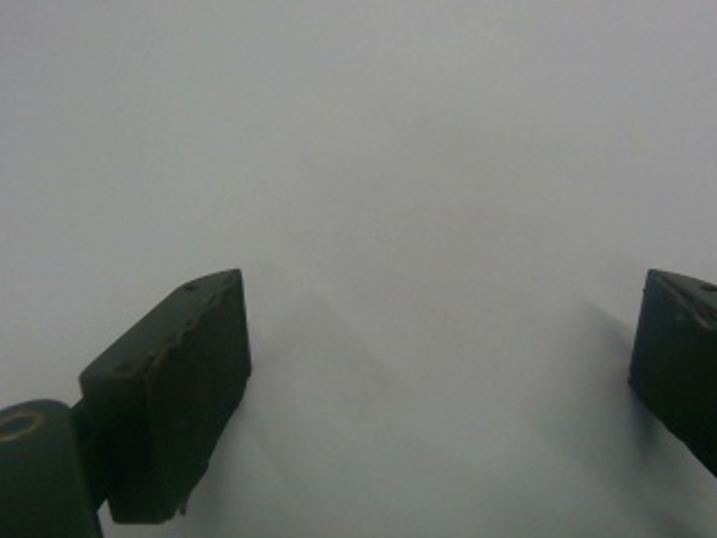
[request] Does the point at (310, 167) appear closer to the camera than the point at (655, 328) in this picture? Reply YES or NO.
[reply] NO.
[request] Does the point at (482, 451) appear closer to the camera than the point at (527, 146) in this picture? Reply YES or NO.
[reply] YES.
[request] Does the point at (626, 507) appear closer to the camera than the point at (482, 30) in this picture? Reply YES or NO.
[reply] YES.
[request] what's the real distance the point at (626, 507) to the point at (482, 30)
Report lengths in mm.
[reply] 132mm.
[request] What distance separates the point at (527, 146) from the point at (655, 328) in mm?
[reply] 61mm.
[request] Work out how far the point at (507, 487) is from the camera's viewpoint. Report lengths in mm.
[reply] 86mm.
